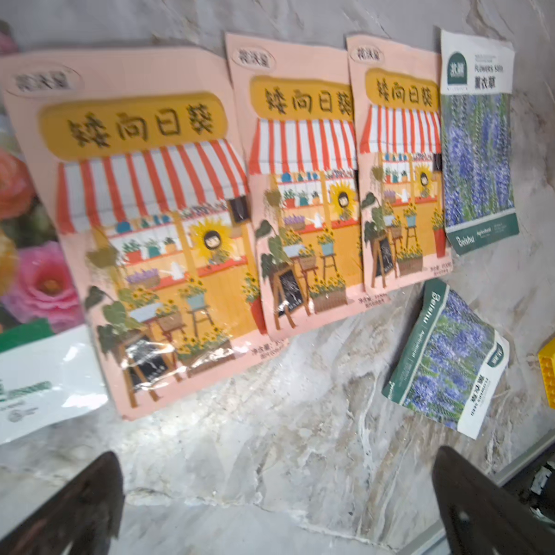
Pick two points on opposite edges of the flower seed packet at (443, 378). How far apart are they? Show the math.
True span ≈ 10.9 cm
Edge pixels: (427, 416), (472, 310)
Span in pixels = √((472 - 427)² + (416 - 310)²) = 115 px
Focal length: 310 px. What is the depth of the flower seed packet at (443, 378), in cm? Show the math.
Depth = focal length × true span / span in pixels = 310 × 10.9 / 115 = 29.4 cm
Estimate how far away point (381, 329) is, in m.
0.261
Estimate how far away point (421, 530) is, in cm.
32.2
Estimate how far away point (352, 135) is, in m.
0.221
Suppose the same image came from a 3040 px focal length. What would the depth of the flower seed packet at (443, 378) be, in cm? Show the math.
Depth = focal length × true span / span in pixels = 3040 × 10.9 / 115 = 288.1 cm
